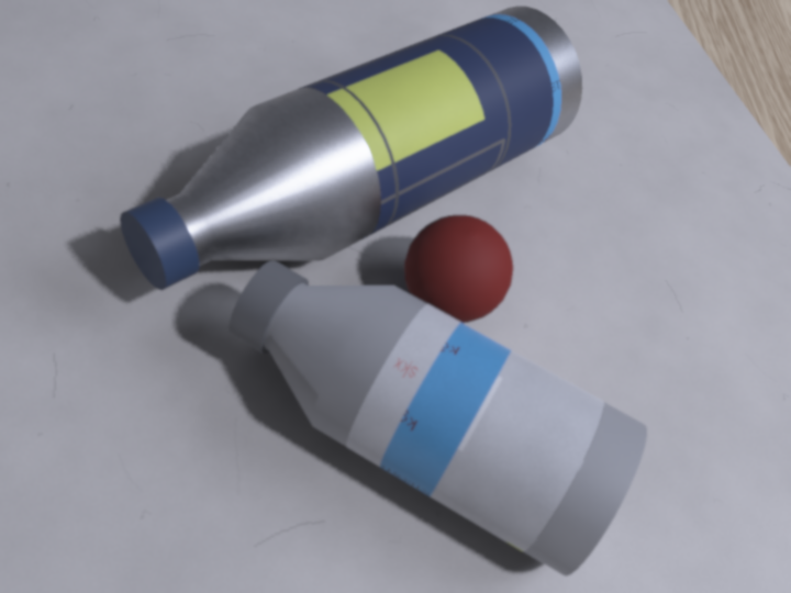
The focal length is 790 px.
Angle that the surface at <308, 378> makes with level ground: 69 degrees
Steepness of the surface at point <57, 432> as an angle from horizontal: 0 degrees
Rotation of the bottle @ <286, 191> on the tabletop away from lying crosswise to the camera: 41 degrees
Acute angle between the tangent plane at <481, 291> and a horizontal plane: 62 degrees
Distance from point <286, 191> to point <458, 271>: 6.9 centimeters
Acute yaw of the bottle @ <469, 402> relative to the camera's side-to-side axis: 28 degrees
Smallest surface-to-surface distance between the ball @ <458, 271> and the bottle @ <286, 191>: 1.0 centimeters
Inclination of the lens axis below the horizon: 52 degrees
